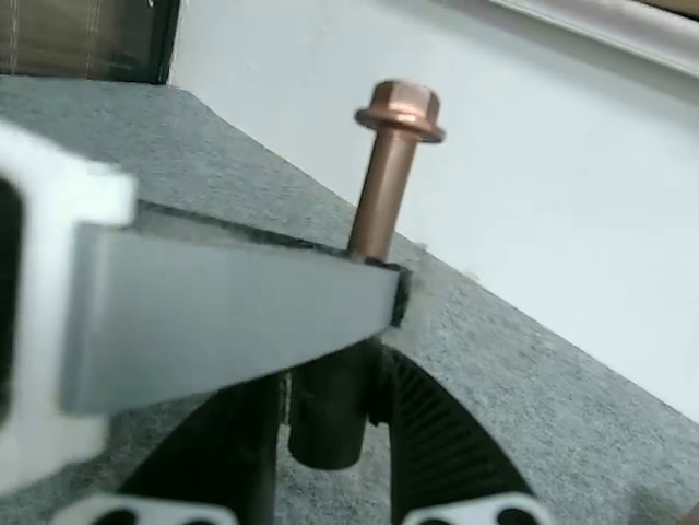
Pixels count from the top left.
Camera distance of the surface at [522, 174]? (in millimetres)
446 millimeters
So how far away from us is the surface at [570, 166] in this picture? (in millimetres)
421 millimeters
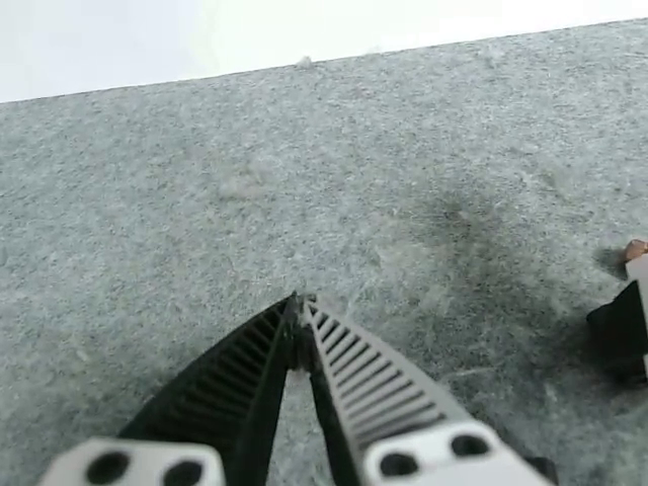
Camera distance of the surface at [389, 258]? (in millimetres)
247 millimeters
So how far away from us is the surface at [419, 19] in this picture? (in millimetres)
387 millimeters
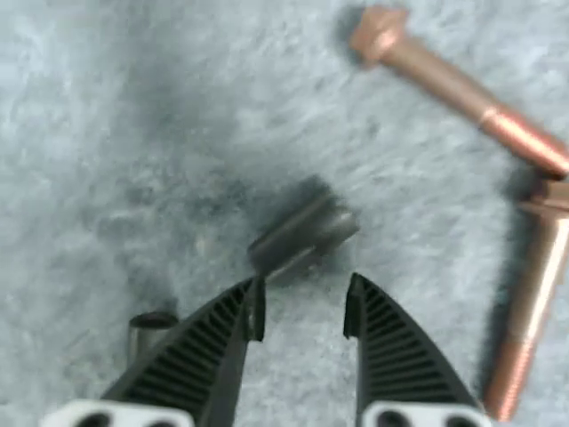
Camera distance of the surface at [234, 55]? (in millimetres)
138 millimeters
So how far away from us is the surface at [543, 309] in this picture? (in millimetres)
114 millimeters
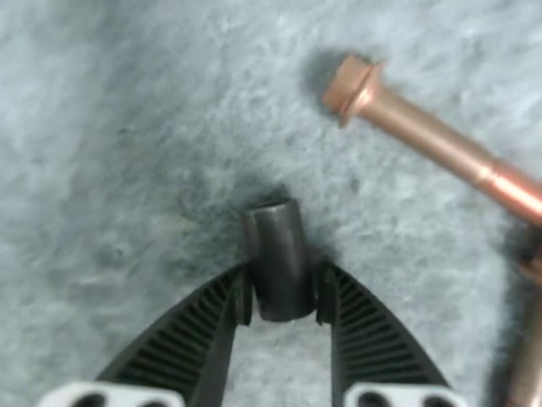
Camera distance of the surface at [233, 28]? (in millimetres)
108 millimeters
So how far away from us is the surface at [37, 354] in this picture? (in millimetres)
140 millimeters
